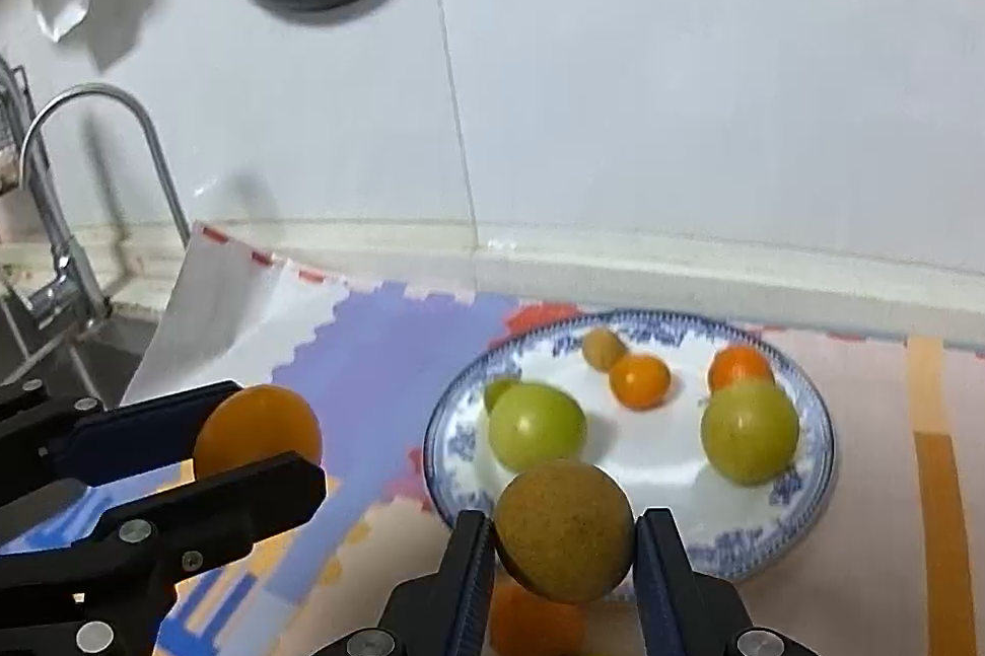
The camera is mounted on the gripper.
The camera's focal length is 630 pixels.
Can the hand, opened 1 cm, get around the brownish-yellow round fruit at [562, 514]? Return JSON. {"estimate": false}
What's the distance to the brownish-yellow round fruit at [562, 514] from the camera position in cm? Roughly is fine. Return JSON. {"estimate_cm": 11}
